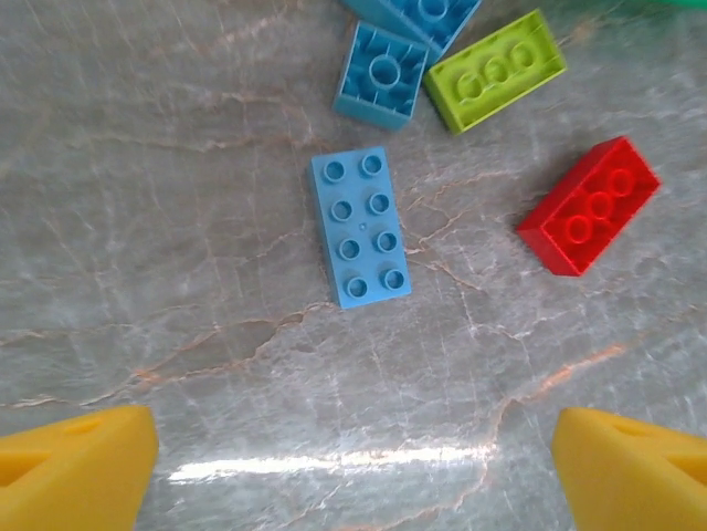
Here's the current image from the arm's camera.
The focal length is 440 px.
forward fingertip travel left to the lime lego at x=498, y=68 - 6.1 inches.
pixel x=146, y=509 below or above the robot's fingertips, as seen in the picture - Below.
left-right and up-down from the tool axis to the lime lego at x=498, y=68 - 2.7 inches to the right / 2.7 inches up.
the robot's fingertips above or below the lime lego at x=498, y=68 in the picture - Below.
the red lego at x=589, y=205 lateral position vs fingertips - 4.3 inches to the right.
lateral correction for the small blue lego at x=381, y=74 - Right.
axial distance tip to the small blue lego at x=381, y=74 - 5.2 inches.
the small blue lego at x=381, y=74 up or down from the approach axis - Up.
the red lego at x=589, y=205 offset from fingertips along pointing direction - 4.9 inches.
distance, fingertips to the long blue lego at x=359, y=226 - 4.0 inches.
